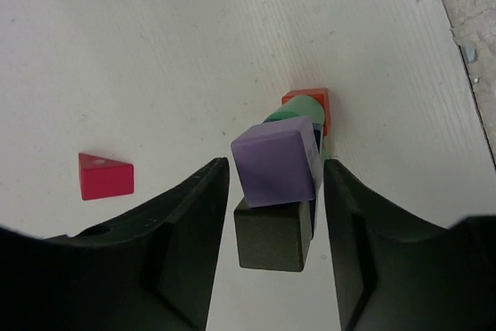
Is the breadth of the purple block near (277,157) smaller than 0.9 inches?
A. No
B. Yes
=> A
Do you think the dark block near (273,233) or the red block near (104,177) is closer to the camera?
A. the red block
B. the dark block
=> B
